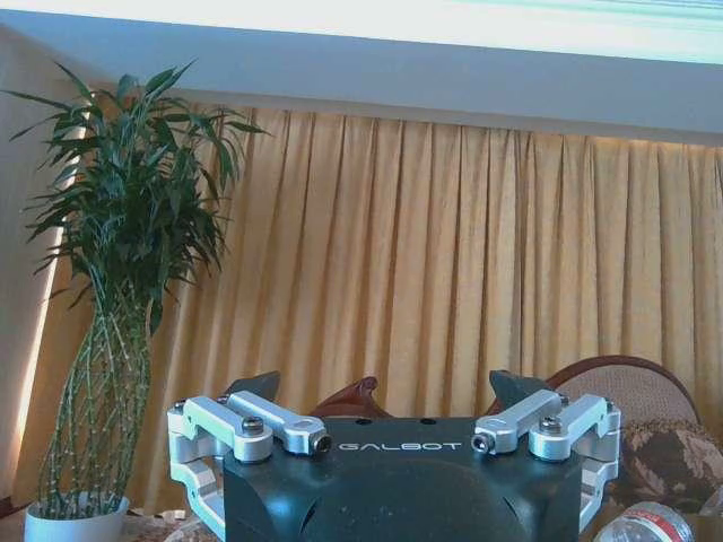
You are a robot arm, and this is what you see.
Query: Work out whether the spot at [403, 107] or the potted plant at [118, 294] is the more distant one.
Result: The spot at [403, 107]
